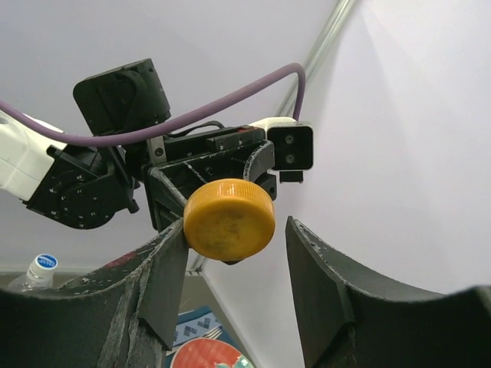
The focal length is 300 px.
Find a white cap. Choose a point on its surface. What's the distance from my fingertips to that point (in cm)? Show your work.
Where the fingertips would meet: pixel (237, 227), depth: about 14.9 cm
White cap: pixel (43, 266), depth: about 40.3 cm
Ahead = object depth - fingertip depth = 40.3 - 14.9 = 25.4 cm
Right of the fingertips: about -27.0 cm
Down from the fingertips: about 8.8 cm
Distance = sqrt(ahead^2 + right^2 + down^2) = sqrt(25.4^2 + (-27.0)^2 + 8.8^2) = 38.1 cm
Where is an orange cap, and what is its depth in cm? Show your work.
Pixel: (229, 214)
Edge pixels: (183, 220), (274, 220)
Apparent size = 274 - 183 = 91 px
Physical size: about 3.7 cm
Distance from the camera = focal length * physical size / apparent size = 300 * 3.7 / 91 = 12.2 cm
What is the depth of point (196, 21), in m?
0.63
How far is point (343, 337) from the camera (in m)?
0.07
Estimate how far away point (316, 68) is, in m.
0.83
